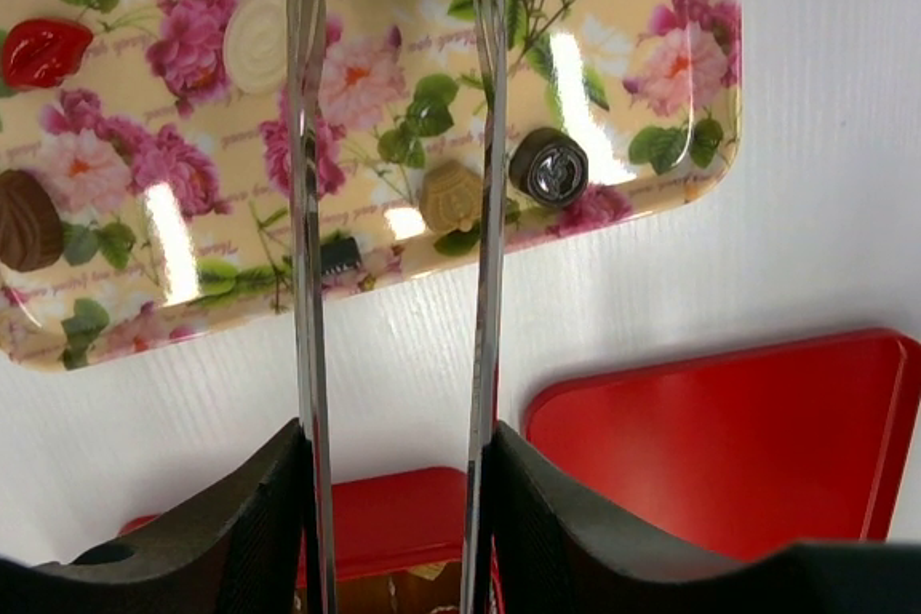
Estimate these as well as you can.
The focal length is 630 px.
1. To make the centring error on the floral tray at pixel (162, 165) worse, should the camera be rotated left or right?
right
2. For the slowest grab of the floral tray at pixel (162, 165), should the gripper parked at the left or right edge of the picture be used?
right
